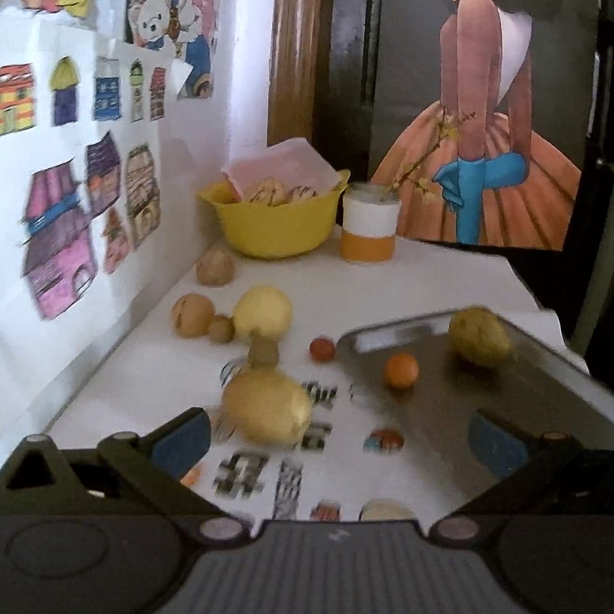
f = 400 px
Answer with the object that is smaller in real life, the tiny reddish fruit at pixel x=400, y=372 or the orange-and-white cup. The tiny reddish fruit.
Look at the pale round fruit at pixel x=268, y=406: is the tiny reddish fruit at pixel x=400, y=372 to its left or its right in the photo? Right.
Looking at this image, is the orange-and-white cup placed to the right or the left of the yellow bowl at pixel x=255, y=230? Right.
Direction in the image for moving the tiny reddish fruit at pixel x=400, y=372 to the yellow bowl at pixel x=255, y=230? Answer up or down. Up.
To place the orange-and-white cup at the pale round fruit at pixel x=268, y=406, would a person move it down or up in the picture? Down.
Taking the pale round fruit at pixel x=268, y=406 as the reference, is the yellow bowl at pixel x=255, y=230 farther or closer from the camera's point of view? Farther.
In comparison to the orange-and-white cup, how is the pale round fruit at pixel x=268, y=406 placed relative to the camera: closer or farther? Closer.
